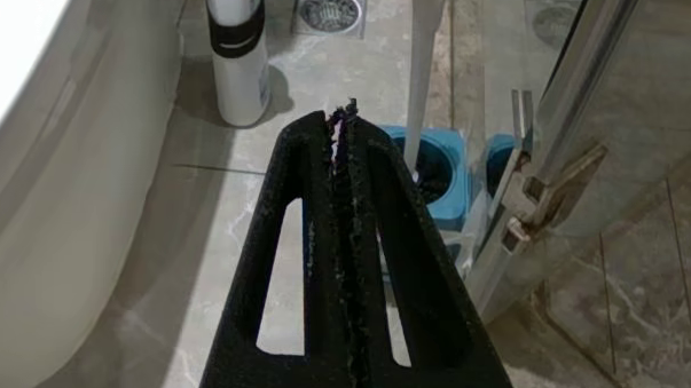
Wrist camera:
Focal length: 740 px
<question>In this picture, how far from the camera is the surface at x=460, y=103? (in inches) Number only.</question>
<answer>34.9</answer>
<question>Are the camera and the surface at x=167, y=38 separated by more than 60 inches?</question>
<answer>No.</answer>
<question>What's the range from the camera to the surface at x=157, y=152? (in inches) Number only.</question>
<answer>34.4</answer>
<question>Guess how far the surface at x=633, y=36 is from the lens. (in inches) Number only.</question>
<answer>14.4</answer>
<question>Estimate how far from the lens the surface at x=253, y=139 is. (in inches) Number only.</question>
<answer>35.9</answer>
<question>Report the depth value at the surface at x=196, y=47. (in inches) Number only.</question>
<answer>38.9</answer>
